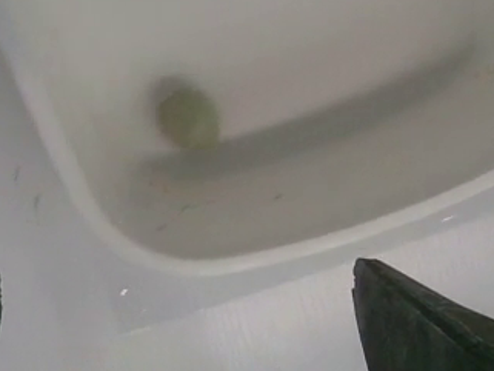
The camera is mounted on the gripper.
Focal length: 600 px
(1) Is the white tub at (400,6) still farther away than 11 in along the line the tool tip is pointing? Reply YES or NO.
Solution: NO
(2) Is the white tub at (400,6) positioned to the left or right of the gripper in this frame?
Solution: right
